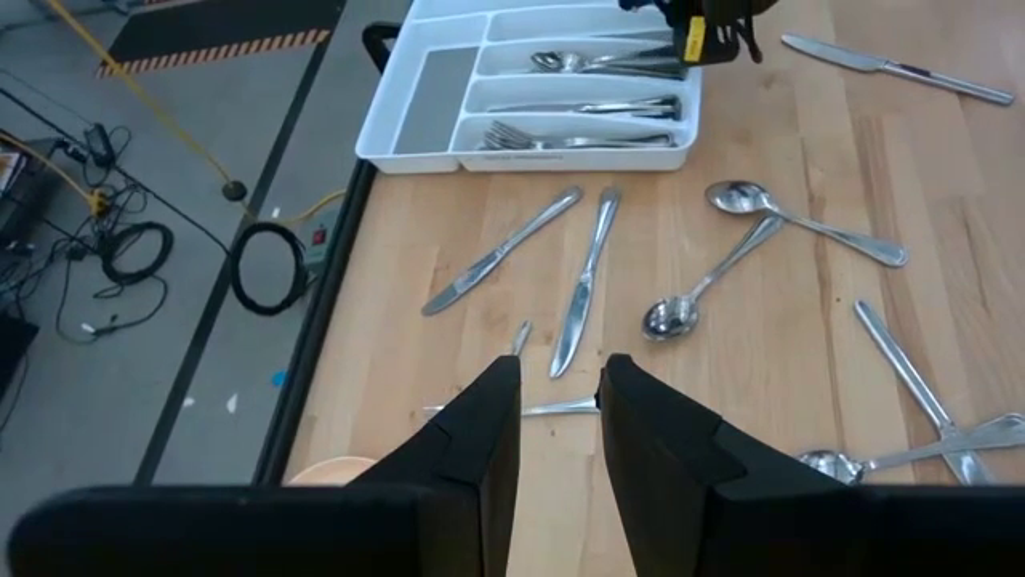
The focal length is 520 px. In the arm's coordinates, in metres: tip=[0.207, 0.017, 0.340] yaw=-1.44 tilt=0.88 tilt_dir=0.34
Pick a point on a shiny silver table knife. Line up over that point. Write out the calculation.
Shiny silver table knife: at (482, 266)
Going straight down, the gripper lands at: (637, 526)
Offset right in the picture ≈ -0.133 m
Offset up in the picture ≈ 0.253 m
Picture right, in the arm's axes = (cos(yaw), sin(yaw)) = (cos(-1.44), sin(-1.44)) = (0.130, -0.991)
Picture up, in the arm's axes = (-sin(yaw), cos(yaw)) = (0.991, 0.130)
Move = offset right × picture right + offset up × picture up = -0.133 × (0.130, -0.991) + 0.253 × (0.991, 0.130) = (0.233, 0.165) m
Goal = tip + move = (0.207, 0.017) + (0.233, 0.165) = (0.440, 0.182) m
Distance to move = √(0.233² + 0.165²) = 0.286 m
Already lined up (within 0.02 m)? 0.286 ≥ 0.02, so no
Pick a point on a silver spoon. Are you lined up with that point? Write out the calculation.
Silver spoon: at (998, 433)
Going straight down, the gripper lands at: (637, 526)
Offset right in the picture ≈ 0.259 m
Offset up in the picture ≈ 0.055 m
Picture right, in the arm's axes = (cos(yaw), sin(yaw)) = (cos(-1.44), sin(-1.44)) = (0.130, -0.991)
Picture up, in the arm's axes = (-sin(yaw), cos(yaw)) = (0.991, 0.130)
Move = offset right × picture right + offset up × picture up = 0.259 × (0.130, -0.991) + 0.055 × (0.991, 0.130) = (0.088, -0.250) m
Goal = tip + move = (0.207, 0.017) + (0.088, -0.250) = (0.295, -0.233) m
Distance to move = √(0.088² + (-0.250)²) = 0.265 m
Lined up (within 0.02 m)? 0.265 ≥ 0.02, so no
